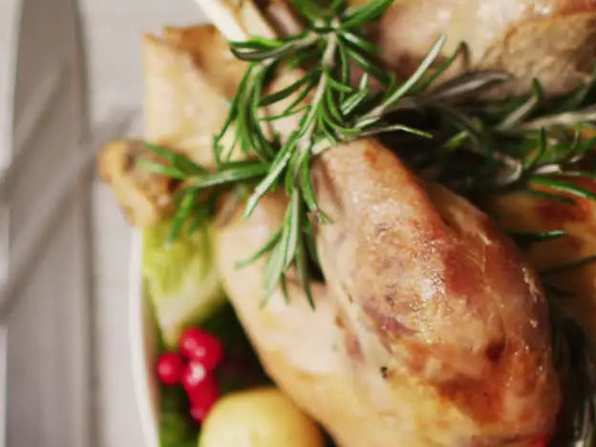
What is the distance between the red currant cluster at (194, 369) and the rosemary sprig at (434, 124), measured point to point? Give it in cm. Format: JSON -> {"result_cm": 10.4}
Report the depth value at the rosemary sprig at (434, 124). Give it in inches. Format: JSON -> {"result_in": 18.9}
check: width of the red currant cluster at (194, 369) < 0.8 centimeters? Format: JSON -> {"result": false}
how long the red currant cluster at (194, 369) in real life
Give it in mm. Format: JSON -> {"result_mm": 29}
